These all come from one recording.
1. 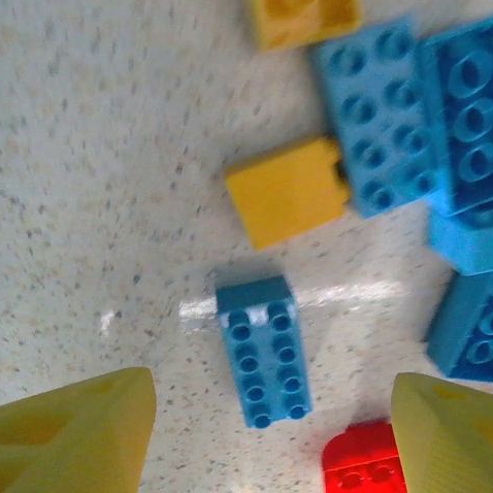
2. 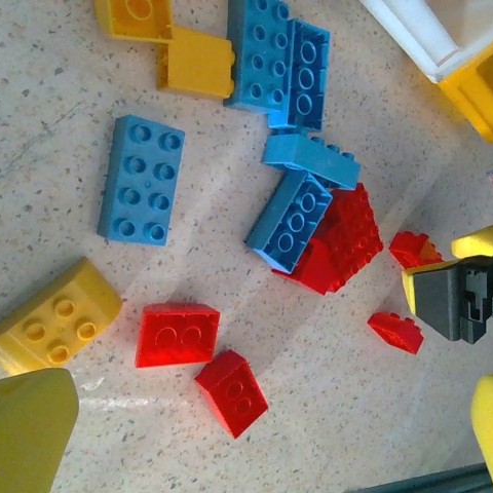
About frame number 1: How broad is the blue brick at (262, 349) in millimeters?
31mm
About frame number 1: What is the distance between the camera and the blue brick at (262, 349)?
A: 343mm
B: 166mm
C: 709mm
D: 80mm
B
